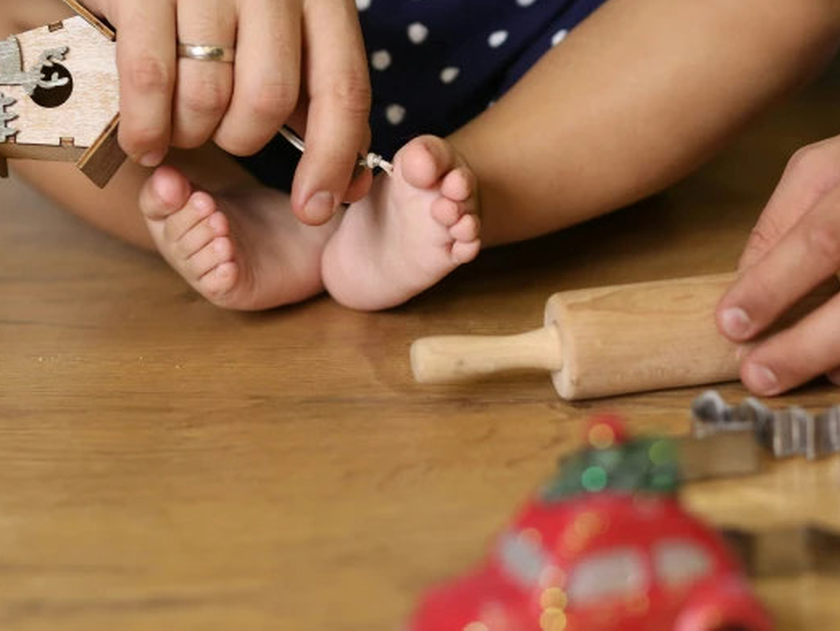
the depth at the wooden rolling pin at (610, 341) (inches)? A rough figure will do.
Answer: About 30 inches
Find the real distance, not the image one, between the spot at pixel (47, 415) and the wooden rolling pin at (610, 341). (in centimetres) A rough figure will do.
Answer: About 21 centimetres
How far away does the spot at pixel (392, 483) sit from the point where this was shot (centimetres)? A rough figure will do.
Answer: About 73 centimetres
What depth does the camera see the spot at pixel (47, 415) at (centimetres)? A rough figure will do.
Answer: About 79 centimetres
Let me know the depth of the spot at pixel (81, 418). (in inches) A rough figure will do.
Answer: About 31 inches
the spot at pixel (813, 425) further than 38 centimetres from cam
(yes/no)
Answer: Yes
